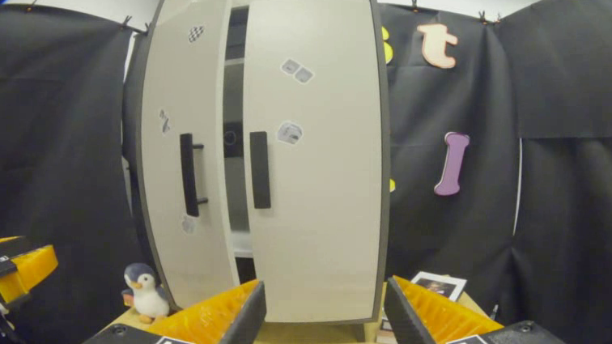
the spot at pixel <519, 124> depth from viewpoint ... 841 millimetres
the spot at pixel <520, 65> farther than the spot at pixel <282, 10> by ... 319 millimetres
measured depth of the spot at pixel <470, 285> ... 979 millimetres
